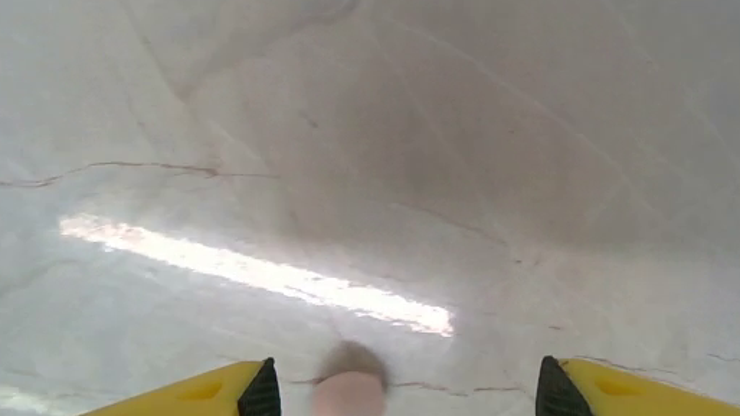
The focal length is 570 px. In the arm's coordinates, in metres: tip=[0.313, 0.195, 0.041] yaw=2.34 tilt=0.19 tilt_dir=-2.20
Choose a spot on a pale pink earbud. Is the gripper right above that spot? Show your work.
Pale pink earbud: pixel (349, 400)
Where the gripper would land: (410, 300)
Error right in the picture ≈ -0.014 m
Error up in the picture ≈ -0.023 m
Picture right, in the arm's axes = (cos(yaw), sin(yaw)) = (cos(2.34), sin(2.34)) = (-0.696, 0.718)
Picture up, in the arm's axes = (-sin(yaw), cos(yaw)) = (-0.718, -0.696)
Move = error right * picture right + error up * picture up = -0.014 * (-0.696, 0.718) + (-0.023) * (-0.718, -0.696) = (0.026, 0.006) m
Target = tip + move = (0.313, 0.195) + (0.026, 0.006) = (0.339, 0.201) m
Length of the move = sqrt(0.026^2 + 0.006^2) = 0.027 m
Lined up (within 0.02 m)? 0.027 >= 0.02, so no
